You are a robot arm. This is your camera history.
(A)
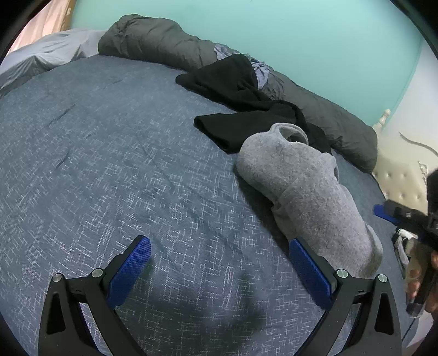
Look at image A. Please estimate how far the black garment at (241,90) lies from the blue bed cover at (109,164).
Just about 0.476 m.

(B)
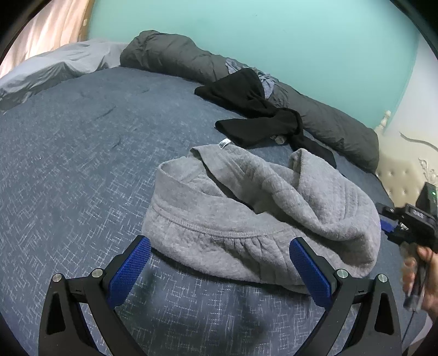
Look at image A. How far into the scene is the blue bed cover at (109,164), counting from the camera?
It's about 0.193 m away.

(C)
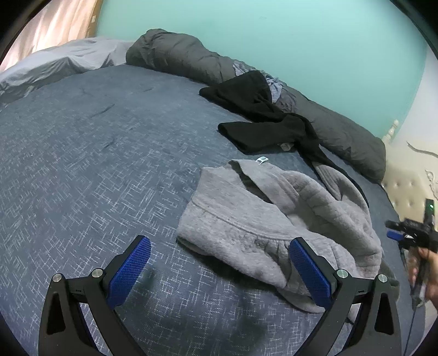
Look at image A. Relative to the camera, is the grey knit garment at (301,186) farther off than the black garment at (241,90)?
Nope

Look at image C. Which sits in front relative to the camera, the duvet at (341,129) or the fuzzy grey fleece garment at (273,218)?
The fuzzy grey fleece garment is in front.

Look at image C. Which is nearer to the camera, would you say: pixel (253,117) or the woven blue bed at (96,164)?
the woven blue bed at (96,164)

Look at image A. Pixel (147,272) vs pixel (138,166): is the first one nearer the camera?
Yep

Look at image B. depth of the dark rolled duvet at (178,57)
The depth is 0.645 m.

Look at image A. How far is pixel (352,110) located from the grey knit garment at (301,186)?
It's about 1.239 m.

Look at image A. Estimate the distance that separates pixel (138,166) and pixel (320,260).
Roughly 0.228 m.

